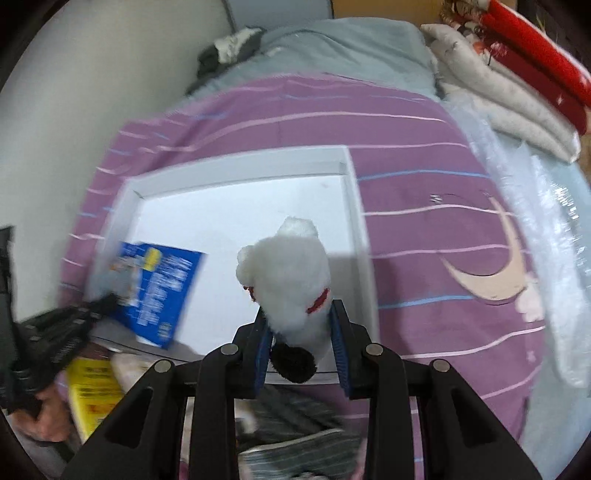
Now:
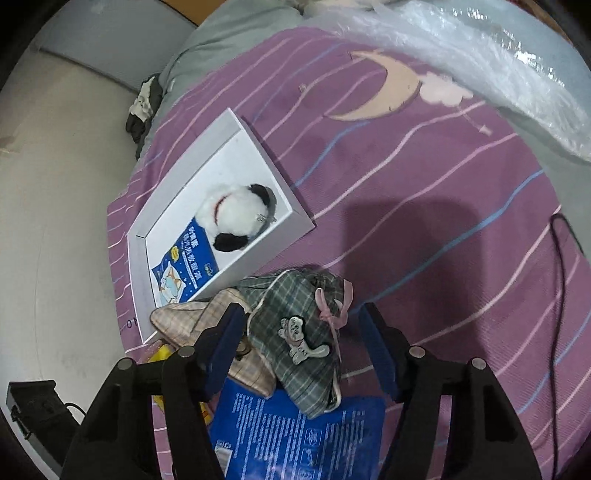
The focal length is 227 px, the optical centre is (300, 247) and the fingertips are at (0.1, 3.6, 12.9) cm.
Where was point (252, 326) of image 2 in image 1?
[267, 456]
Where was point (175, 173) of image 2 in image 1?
[226, 163]
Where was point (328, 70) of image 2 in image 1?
[464, 200]
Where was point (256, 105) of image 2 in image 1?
[369, 161]
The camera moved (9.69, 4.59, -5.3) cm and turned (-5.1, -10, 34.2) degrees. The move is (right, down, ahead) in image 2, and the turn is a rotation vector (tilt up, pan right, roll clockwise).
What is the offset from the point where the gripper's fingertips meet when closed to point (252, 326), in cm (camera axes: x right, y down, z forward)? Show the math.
Match in image 1: (267, 456)
Lens distortion: too large to triangulate
Depth ~ 15.0 cm
Right of the camera ~ -3.4 cm
Down from the camera ~ 5.5 cm
From the fingertips = (right, down, depth) - fingertips = (-3.4, 5.5, 15.0) - (0.1, 3.6, 12.9) = (-3.5, 1.9, 2.1) cm
Between the fingers? no
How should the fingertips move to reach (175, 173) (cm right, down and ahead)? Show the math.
Match in image 1: (226, 163)
Lens distortion: too large to triangulate
Depth ~ 27.2 cm
Right of the camera ~ -17.6 cm
Down from the camera ~ -10.5 cm
From the fingertips = (right, down, depth) - fingertips = (-17.6, -10.5, 27.2) - (0.1, 3.6, 12.9) = (-17.7, -14.1, 14.3) cm
Between the fingers? no
